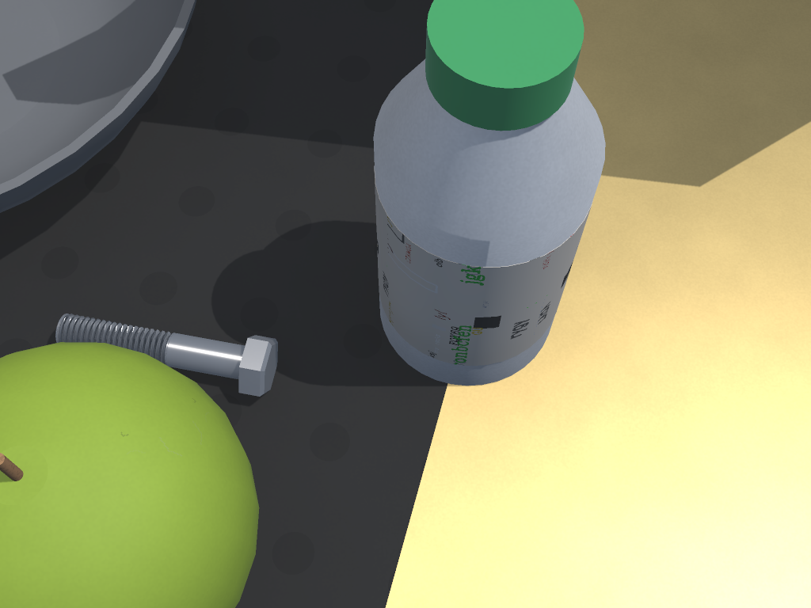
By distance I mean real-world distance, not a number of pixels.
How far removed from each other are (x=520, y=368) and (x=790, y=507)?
0.08 meters

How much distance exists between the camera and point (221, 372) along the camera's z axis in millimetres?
275

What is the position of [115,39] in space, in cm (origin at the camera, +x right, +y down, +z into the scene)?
(-9.7, -8.9, 32.9)

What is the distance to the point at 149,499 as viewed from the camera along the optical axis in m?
0.20

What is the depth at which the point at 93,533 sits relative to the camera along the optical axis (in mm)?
190

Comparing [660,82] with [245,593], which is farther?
[660,82]

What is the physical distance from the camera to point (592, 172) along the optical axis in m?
0.21

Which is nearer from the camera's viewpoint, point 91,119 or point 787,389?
point 787,389

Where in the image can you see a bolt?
(183, 350)

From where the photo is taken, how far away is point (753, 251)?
0.30m

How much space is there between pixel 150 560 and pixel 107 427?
0.03 m

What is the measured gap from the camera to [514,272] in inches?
8.80

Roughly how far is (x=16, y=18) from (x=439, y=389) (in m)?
0.20

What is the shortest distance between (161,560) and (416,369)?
0.355ft

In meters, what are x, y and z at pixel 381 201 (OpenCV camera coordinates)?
(-0.006, -0.024, 0.227)

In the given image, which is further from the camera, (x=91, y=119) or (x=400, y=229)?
(x=91, y=119)

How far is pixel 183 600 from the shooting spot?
0.20m

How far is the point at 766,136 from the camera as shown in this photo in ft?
1.06
